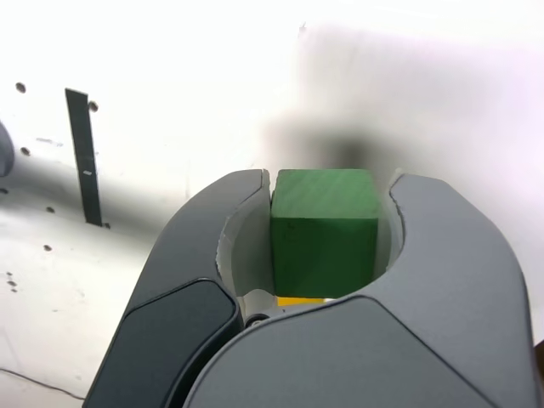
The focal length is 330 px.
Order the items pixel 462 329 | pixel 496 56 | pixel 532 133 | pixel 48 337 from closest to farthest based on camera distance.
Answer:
pixel 462 329, pixel 496 56, pixel 532 133, pixel 48 337

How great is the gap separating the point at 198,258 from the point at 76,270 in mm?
410

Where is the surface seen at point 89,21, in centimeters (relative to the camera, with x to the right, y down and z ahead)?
(-13.2, -13.5, 24.2)

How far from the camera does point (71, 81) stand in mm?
271

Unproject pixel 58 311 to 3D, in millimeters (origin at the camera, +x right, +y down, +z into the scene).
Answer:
(-307, 156, 478)

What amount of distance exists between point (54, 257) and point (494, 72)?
18.92 inches

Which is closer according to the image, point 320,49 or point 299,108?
point 320,49

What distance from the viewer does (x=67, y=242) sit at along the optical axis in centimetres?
38.7

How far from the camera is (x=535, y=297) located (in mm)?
325

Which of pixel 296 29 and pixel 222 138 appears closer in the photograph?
pixel 296 29

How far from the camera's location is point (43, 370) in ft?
1.977

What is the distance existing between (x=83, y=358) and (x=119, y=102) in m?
0.477

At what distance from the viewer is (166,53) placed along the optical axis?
24.7 centimetres

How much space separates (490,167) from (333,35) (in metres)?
0.160

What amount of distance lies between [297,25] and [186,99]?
0.102m

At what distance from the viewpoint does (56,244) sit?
392mm

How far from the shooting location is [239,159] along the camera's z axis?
11.36 inches

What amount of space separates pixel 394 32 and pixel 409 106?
0.052 metres

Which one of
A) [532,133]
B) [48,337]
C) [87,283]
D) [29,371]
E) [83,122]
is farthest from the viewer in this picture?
[29,371]

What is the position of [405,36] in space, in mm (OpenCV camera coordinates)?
(89, -110, 217)

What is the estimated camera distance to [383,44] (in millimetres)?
221

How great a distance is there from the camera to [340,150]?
0.269m

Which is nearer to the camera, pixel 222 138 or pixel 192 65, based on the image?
pixel 192 65
